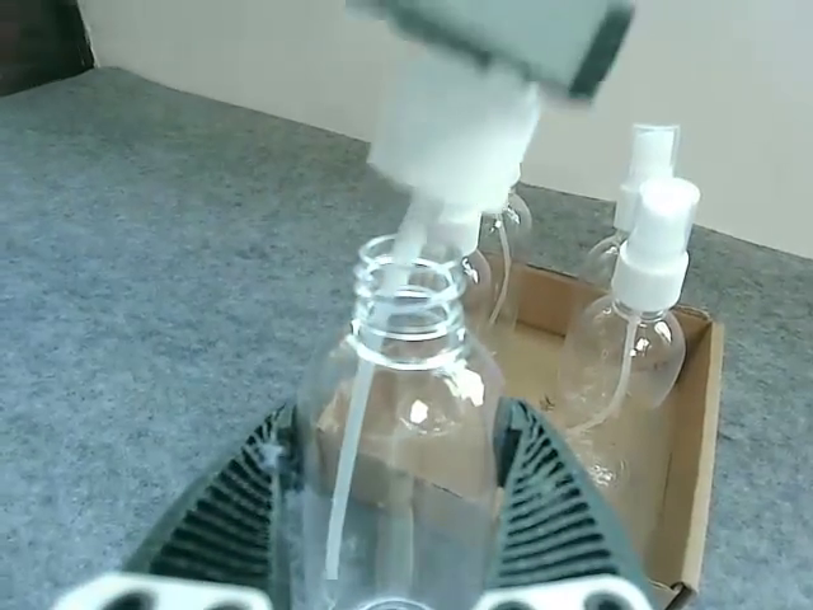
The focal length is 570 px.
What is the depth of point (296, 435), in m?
0.108
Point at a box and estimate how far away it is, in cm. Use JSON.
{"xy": [673, 564], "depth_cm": 20.6}
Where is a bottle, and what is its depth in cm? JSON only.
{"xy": [416, 547], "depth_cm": 11.7}
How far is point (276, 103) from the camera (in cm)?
58.5
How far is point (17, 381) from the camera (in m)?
0.304
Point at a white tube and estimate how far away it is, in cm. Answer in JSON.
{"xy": [630, 320], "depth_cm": 20.5}
